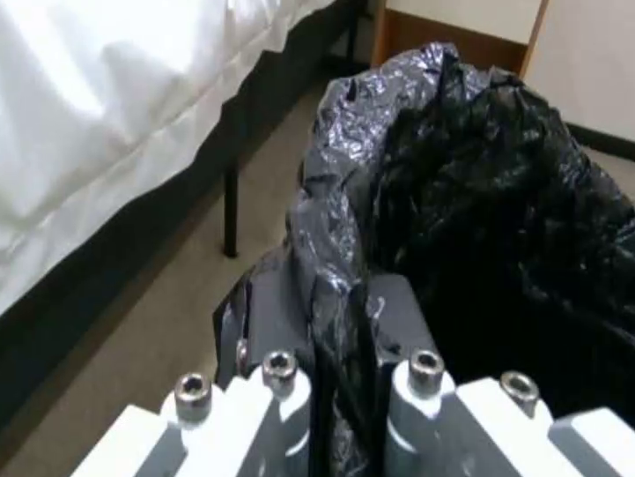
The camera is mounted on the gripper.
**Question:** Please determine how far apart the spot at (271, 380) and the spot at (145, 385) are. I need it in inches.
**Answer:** 24.6

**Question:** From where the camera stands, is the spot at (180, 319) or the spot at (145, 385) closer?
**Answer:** spot at (145, 385)

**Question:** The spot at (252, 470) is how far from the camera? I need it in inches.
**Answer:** 2.9

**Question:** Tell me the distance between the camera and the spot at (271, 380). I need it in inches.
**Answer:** 3.5

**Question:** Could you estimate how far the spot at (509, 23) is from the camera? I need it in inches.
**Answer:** 44.2

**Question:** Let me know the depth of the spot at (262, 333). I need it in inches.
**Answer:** 4.0

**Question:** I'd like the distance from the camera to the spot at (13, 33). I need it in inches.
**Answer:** 9.1

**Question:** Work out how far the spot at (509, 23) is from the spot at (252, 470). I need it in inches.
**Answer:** 48.5

